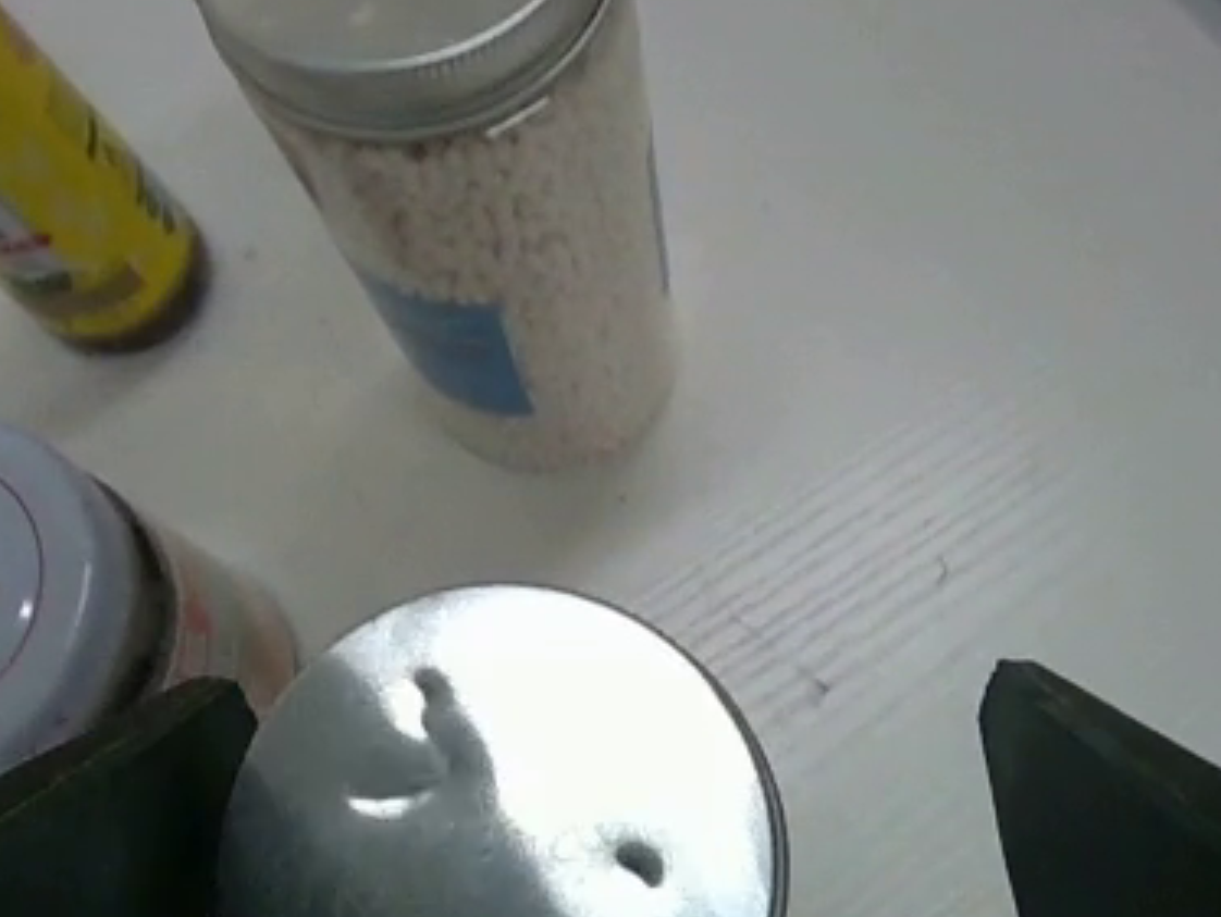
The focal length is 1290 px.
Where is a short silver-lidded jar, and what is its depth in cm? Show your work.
Position in the image: (507, 840)
Edges: (223, 874), (785, 874)
Size in pixels = 785 - 223 = 562 px
Physical size: about 5.3 cm
Depth = focal length * physical size / size in pixels = 1290 * 5.3 / 562 = 12.2 cm
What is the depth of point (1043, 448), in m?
0.297
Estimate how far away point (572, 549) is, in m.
0.295
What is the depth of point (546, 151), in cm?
17.7
